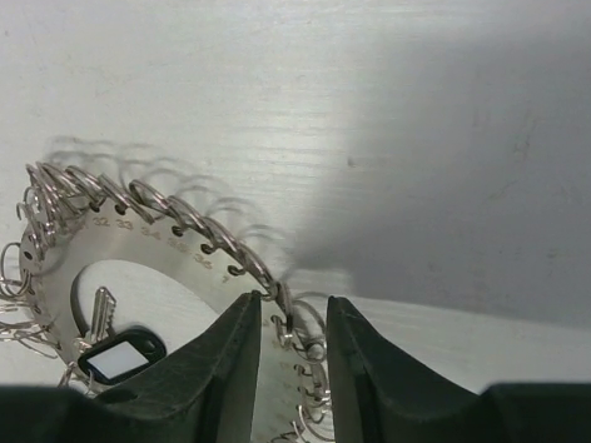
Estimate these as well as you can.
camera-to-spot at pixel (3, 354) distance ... 27.3 centimetres.
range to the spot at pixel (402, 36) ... 11.1 centimetres.
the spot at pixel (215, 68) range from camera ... 13.2 centimetres.
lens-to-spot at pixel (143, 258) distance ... 18.1 centimetres.
